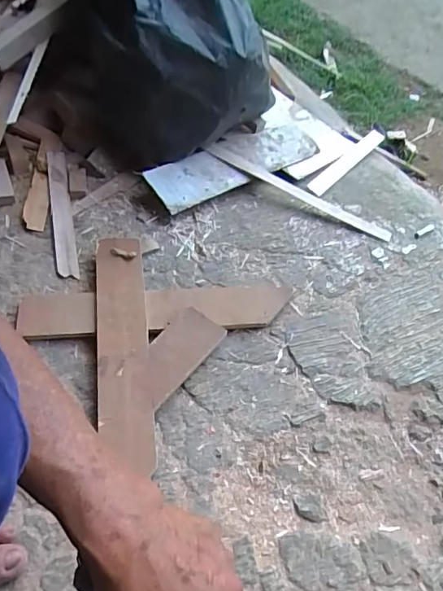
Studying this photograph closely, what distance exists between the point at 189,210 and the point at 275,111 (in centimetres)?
30.0

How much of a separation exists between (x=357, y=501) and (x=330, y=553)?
7.3 cm

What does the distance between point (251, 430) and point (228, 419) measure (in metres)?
0.03

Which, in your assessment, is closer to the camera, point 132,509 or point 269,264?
point 132,509

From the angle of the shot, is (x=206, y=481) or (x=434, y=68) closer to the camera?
(x=206, y=481)

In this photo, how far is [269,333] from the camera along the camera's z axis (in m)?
0.66

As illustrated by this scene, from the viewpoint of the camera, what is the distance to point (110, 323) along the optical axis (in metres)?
0.62

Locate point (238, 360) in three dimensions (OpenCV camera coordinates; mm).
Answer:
(22, 83, 633)

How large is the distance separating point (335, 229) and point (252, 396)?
1.104 feet

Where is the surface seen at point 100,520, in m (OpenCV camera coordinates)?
(-0.069, 0.129, 0.277)

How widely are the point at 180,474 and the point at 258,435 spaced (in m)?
0.10

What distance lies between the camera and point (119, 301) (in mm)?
631

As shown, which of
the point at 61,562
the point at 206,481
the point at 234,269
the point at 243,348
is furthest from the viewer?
the point at 234,269

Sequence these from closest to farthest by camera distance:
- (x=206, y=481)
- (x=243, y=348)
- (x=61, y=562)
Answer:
(x=61, y=562) < (x=206, y=481) < (x=243, y=348)

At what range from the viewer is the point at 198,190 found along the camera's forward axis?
772mm

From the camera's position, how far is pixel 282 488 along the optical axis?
21.61 inches

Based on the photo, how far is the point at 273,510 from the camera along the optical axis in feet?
1.74

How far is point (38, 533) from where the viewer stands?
1.545ft

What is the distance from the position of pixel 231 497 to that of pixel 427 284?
43.7cm

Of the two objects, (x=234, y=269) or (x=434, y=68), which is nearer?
(x=234, y=269)

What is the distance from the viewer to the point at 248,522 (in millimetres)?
516

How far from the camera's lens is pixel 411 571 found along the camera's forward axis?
1.627ft

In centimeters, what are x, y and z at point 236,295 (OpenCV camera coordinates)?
(2.1, 0.0, 67.6)
